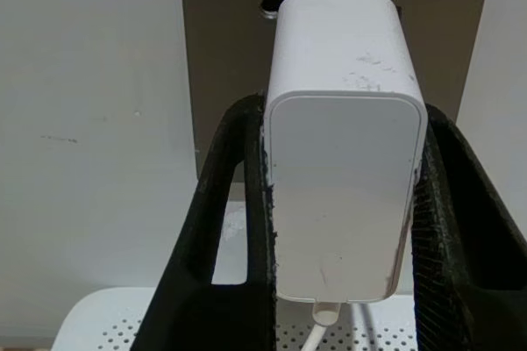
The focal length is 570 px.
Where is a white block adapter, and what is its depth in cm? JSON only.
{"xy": [345, 108], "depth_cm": 10.3}
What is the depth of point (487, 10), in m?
0.169
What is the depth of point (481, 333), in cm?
7.4
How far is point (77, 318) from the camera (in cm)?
23.4
